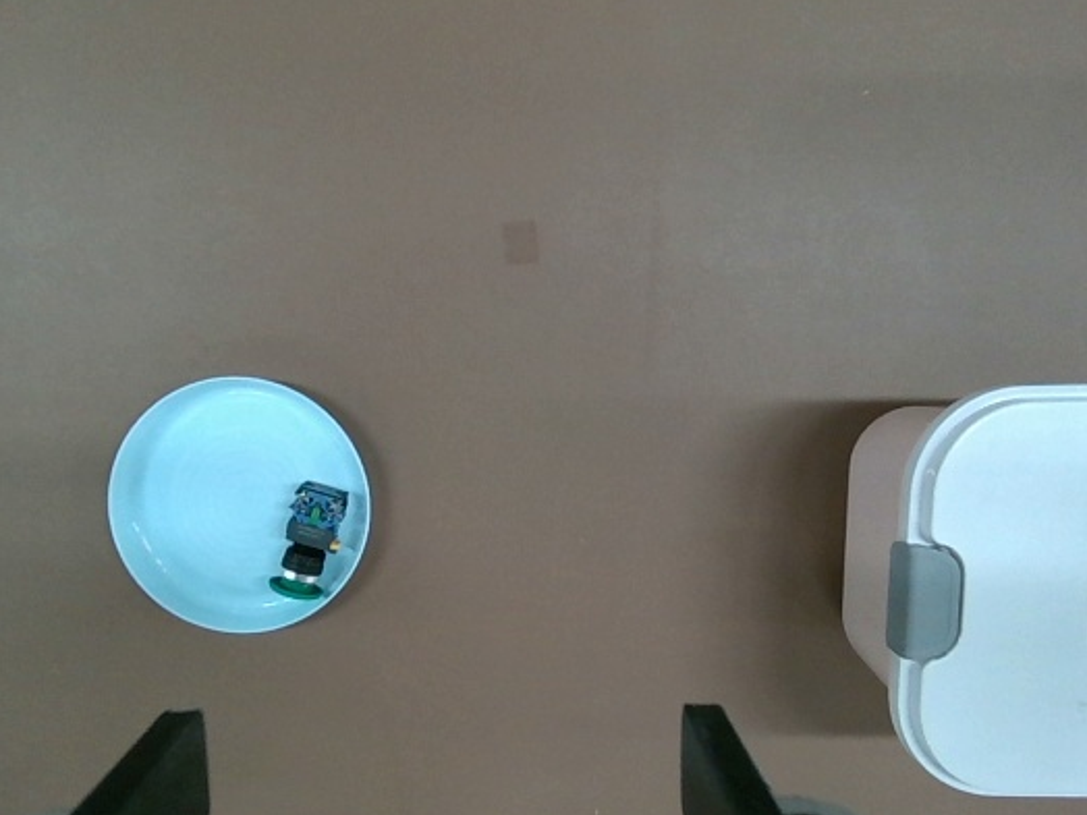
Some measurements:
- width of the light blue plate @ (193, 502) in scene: 183 millimetres
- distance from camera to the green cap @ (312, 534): 555 millimetres
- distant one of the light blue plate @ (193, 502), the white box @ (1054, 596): The light blue plate
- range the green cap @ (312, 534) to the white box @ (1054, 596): 447 millimetres
